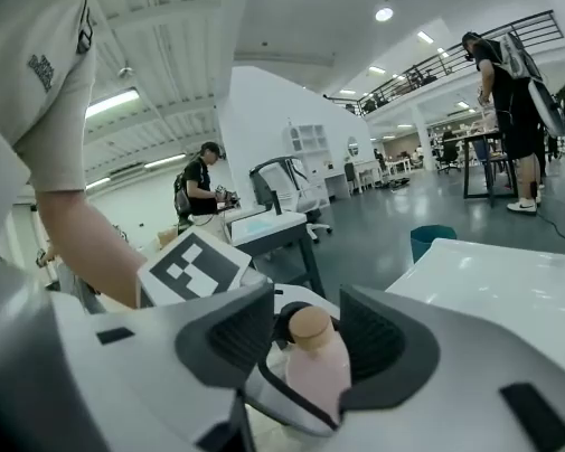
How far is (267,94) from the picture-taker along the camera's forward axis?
3.109 m

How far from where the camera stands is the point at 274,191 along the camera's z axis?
1.233 metres

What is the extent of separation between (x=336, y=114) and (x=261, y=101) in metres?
2.158

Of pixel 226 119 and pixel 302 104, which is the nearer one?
pixel 226 119

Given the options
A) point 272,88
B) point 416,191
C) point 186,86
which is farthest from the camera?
point 272,88

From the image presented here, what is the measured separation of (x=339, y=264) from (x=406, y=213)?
124.5 centimetres

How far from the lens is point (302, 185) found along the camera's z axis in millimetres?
2489

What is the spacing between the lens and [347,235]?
1.775 meters

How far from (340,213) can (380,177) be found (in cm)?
279.9

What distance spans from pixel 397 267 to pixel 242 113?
345.3 cm

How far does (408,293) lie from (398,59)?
8.897 meters

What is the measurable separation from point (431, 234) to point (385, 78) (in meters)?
8.902

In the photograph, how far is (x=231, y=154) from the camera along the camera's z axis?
2595 mm

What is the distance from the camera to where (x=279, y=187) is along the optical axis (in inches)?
71.87

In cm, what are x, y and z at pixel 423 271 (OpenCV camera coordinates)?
(25.8, 9.4, 25.1)

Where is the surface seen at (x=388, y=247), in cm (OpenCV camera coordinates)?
(87.3, 20.3, 124.3)

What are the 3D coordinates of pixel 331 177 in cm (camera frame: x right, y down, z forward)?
(114.5, -113.4, 371.6)

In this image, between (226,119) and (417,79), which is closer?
(226,119)

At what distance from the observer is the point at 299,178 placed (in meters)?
2.452

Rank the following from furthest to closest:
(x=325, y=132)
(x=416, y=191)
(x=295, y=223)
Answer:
(x=325, y=132) > (x=416, y=191) > (x=295, y=223)

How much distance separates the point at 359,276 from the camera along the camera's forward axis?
3.500 feet

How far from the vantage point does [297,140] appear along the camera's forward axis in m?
3.449

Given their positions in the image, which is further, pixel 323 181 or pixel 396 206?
pixel 323 181
